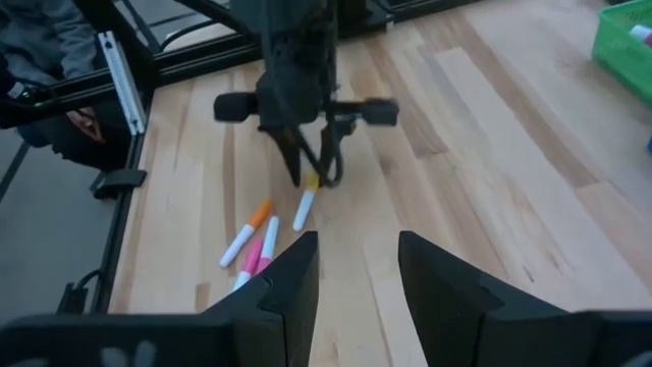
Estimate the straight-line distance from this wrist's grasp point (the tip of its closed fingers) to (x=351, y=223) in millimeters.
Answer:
245

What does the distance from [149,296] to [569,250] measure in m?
0.414

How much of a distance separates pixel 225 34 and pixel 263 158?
316 millimetres

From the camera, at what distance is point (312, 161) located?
0.348 metres

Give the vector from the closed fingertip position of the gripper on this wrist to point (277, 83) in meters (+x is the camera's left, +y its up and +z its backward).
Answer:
(0.051, 0.102, -0.160)

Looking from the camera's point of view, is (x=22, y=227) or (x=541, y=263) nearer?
(x=541, y=263)

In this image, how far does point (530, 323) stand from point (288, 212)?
33.6 centimetres

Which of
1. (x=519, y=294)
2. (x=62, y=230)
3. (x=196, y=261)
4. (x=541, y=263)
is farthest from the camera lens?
(x=62, y=230)

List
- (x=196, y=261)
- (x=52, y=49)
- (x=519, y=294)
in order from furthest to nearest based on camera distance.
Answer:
(x=52, y=49), (x=196, y=261), (x=519, y=294)

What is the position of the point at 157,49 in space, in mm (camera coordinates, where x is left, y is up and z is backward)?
(322, 258, -622)

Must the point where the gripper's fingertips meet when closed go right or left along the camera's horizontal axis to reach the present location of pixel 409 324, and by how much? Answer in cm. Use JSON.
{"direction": "right", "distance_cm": 6.0}

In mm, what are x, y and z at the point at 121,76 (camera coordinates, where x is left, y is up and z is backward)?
(307, 162, -489)

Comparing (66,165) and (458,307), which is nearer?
(458,307)

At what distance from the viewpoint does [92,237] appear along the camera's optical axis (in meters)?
1.465

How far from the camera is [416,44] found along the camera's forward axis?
0.511m

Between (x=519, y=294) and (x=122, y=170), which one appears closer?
(x=519, y=294)

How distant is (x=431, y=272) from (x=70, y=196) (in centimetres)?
203.5

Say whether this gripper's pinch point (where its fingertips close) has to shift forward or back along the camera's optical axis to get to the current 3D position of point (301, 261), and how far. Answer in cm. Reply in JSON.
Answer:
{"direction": "back", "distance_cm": 2.8}

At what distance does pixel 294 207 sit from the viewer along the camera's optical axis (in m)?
0.377

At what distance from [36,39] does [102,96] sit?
781 millimetres

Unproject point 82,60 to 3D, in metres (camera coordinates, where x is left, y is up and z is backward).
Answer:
(0.780, 0.398, -1.041)

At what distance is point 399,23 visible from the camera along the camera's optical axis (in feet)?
1.812

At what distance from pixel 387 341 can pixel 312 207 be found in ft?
0.516

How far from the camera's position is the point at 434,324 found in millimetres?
79

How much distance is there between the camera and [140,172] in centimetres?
44.4

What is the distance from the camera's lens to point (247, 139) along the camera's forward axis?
1.492ft

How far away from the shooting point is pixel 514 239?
31.3cm
